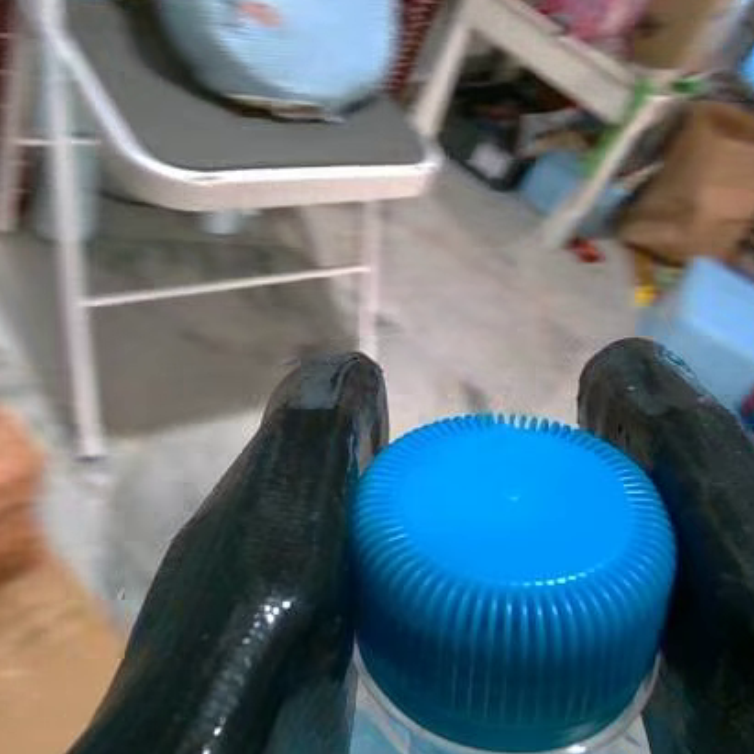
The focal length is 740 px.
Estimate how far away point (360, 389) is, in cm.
8.2
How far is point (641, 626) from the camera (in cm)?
6.1
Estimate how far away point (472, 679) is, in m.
0.061
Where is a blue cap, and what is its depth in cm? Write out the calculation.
Pixel: (514, 542)
Edge pixels: (358, 584), (670, 584)
Size in pixels = 670 - 358 = 312 px
Real size ≈ 2.7 cm
Distance from the camera = focal length × real size / size in pixels = 740 × 2.7 / 312 = 6.4 cm
